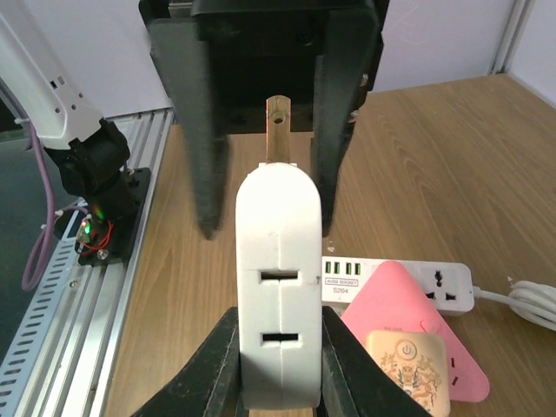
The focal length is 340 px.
(1) What's the left-right and up-down distance between where the gripper is pointing and the beige cube plug?
Solution: I'd say 0.094 m to the right and 0.129 m down.
(2) Is the pink triangular socket block located on the left relative to the gripper in this image?
Solution: no
(3) Current distance from fingertips to the white power strip?
Solution: Close to 0.300 m.
(4) Would the gripper still be short of the beige cube plug after advancing 0.06 m in the direction it points?
Solution: yes
(5) From the tips of the fingers, how far forward along the approach axis is the pink triangular socket block?
Solution: 0.171 m forward.
